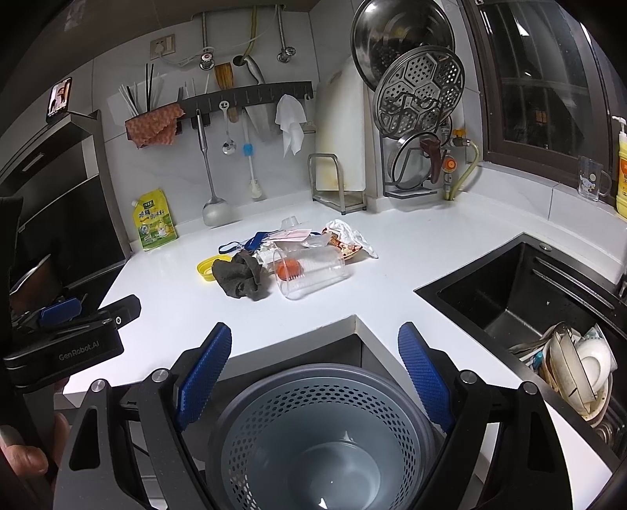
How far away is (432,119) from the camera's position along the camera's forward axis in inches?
20.69

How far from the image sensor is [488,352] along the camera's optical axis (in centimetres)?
20.8

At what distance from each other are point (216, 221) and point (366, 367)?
592 millimetres

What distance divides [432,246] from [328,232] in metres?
0.21

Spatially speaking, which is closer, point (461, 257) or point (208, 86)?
point (461, 257)

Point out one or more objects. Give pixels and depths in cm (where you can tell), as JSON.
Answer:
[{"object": "wall rail", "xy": [243, 100], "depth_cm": 56.7}, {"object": "dark crumpled cloth", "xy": [241, 279], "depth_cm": 36.6}, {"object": "grey perforated bin", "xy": [314, 432], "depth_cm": 37.8}, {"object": "white countertop", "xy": [392, 275], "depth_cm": 37.1}, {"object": "clear plastic cup", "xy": [310, 273]}, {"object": "black sink", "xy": [510, 294], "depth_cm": 46.5}]

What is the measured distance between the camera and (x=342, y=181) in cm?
61.0

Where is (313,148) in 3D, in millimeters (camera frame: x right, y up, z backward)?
(-5, 408, -751)

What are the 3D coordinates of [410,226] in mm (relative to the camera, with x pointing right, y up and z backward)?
(226, 98, -535)

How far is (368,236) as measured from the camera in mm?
508

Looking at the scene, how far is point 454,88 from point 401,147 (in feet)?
0.85

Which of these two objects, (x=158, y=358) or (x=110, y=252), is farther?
(x=110, y=252)

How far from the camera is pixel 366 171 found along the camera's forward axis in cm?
62.5

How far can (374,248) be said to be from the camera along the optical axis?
456 mm

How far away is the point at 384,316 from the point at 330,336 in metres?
0.07

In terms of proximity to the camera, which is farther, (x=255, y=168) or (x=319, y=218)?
(x=255, y=168)

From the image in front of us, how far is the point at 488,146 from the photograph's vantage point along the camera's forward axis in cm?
61.1

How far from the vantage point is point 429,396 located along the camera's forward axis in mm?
76
